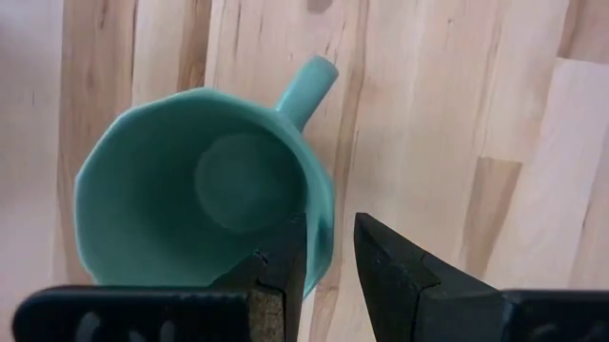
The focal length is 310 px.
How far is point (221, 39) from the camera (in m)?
0.188
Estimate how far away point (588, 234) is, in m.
0.212
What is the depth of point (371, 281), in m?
0.085
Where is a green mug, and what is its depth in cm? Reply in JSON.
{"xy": [202, 169], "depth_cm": 18.5}
